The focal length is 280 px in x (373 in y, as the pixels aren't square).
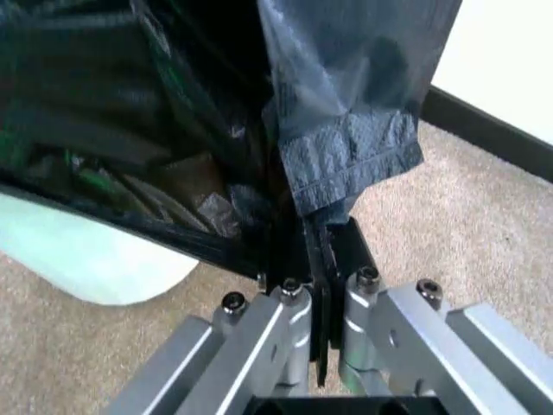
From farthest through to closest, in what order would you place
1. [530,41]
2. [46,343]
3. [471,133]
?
[471,133]
[530,41]
[46,343]

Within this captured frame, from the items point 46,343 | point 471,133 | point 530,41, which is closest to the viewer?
point 46,343

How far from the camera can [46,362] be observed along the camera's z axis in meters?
0.25

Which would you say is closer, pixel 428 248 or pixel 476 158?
pixel 428 248

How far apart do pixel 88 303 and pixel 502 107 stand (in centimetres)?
62.9

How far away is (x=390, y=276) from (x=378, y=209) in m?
0.08

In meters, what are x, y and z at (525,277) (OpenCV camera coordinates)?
(0.396, 0.079, 0.441)

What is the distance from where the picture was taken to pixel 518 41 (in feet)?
1.30

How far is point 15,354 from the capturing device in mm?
245

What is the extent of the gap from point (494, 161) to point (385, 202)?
0.853ft

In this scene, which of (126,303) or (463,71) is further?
(463,71)

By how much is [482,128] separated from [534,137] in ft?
0.29

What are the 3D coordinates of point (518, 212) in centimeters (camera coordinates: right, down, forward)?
(42.2, 0.3, 48.5)

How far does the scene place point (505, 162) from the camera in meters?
0.52

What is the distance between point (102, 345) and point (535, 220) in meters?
0.66

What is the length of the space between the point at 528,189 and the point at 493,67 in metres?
0.20

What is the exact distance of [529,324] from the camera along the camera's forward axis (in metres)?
0.41

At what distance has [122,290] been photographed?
252mm

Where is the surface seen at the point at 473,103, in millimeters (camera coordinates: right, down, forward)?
(336, -135, 471)

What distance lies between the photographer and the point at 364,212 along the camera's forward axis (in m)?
0.41

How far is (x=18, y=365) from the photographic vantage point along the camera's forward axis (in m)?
0.24

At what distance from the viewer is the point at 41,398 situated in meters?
0.24
